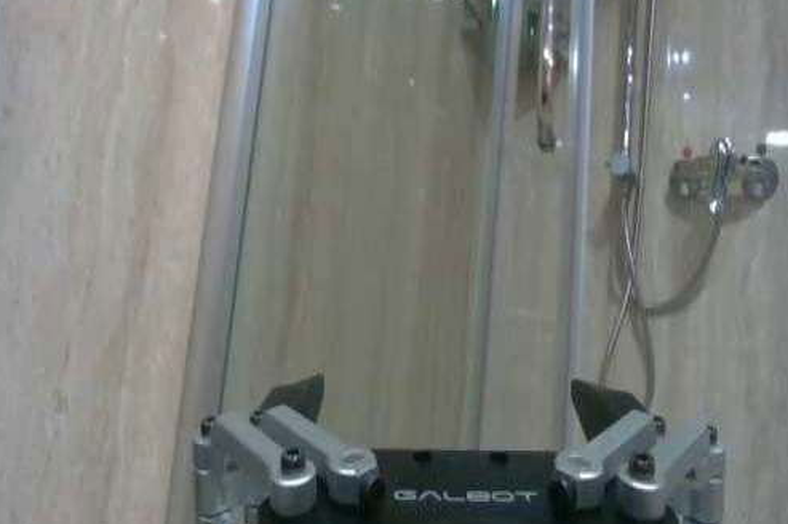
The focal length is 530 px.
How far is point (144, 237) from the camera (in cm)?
60.7
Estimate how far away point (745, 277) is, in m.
1.059
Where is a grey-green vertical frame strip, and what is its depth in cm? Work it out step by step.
Position in the image: (240, 106)
Edges: (206, 211), (244, 216)
Span in the image = sqrt((244 - 206)^2 + (216 - 211)^2) = 38 px
True span ≈ 4.7 cm
Distance = focal length * true span / span in the image = 530 * 4.7 / 38 = 65.6 cm
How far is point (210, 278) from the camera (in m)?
0.665
